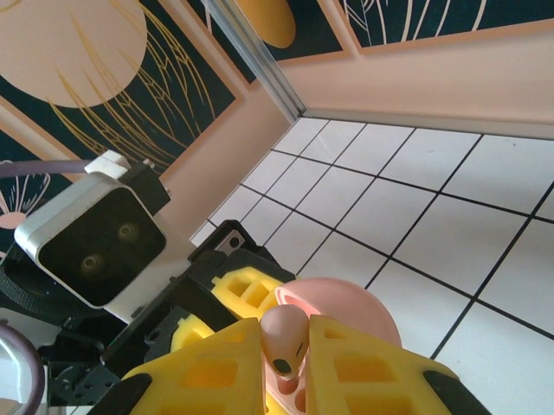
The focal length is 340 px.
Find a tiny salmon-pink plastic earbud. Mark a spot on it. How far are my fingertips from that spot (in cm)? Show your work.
Where the fingertips would meet: pixel (284, 337), depth ~ 9.3 cm
Tiny salmon-pink plastic earbud: pixel (286, 323), depth ~ 8.0 cm
Ahead = object depth - fingertip depth = 8.0 - 9.3 = -1.3 cm
Right of the fingertips ~ 0.0 cm
Down from the fingertips ~ -0.8 cm
Straight-line distance = sqrt(ahead**2 + right**2 + down**2) = sqrt((-1.3)**2 + 0.0**2 + (-0.8)**2) = 1.5 cm
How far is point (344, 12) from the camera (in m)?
0.491
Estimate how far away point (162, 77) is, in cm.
66.2
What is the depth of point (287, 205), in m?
0.572
